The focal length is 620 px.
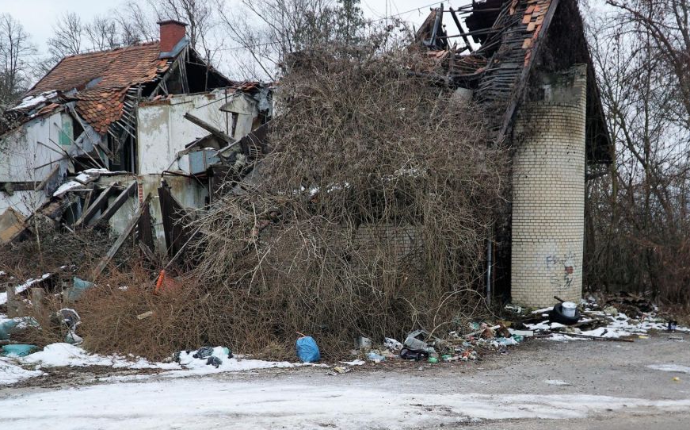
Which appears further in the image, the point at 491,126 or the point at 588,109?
the point at 588,109

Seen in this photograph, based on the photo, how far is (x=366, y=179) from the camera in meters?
10.7

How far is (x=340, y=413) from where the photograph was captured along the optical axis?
254 inches

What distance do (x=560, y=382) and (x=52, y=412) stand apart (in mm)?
6189

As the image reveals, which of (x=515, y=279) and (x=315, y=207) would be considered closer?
(x=315, y=207)

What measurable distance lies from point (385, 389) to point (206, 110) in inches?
483

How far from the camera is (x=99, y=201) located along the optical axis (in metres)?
16.4

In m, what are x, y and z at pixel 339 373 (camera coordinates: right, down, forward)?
(-0.08, 2.20, 8.69)

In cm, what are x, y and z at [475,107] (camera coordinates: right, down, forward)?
(254, -209, 1220)

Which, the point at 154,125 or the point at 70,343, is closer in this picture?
the point at 70,343

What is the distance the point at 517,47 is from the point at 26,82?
34.8 m

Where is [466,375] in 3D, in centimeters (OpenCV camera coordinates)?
(167, 221, 867)

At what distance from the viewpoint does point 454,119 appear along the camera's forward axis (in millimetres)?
11628

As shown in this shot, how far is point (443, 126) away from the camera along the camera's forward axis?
11.5 metres

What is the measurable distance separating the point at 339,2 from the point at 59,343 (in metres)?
24.3

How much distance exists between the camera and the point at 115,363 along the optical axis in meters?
8.85

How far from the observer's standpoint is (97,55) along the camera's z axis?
2538 centimetres

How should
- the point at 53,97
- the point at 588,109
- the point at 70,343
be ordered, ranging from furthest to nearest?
the point at 53,97
the point at 588,109
the point at 70,343

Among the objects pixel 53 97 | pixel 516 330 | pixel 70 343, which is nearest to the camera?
pixel 70 343

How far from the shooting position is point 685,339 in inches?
466

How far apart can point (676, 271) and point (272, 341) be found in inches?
362

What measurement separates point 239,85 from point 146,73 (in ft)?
18.2

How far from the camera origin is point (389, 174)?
1070 cm
